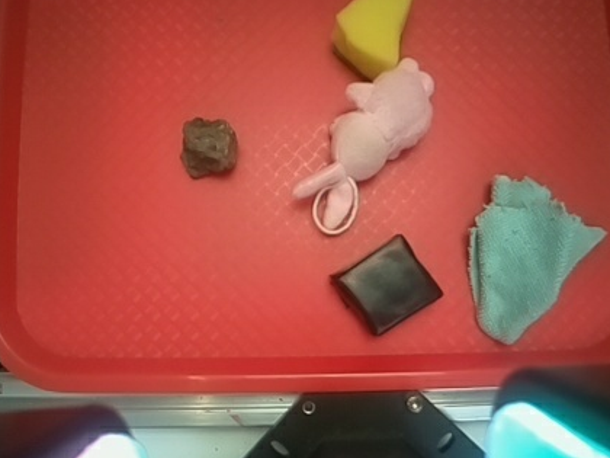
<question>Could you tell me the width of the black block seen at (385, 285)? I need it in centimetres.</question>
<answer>About 4.5 cm, judging by the image.</answer>
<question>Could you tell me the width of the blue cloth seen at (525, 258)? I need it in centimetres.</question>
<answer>About 5.8 cm, judging by the image.</answer>
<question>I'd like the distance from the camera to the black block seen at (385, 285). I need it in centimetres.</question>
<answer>Roughly 26.3 cm.</answer>
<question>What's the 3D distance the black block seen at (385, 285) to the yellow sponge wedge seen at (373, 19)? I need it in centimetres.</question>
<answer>Somewhere around 14.8 cm.</answer>
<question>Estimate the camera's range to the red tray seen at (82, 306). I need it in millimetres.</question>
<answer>283 mm from the camera.</answer>
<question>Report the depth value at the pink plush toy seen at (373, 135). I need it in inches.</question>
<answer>The camera is 10.1 in from the pink plush toy seen at (373, 135).</answer>
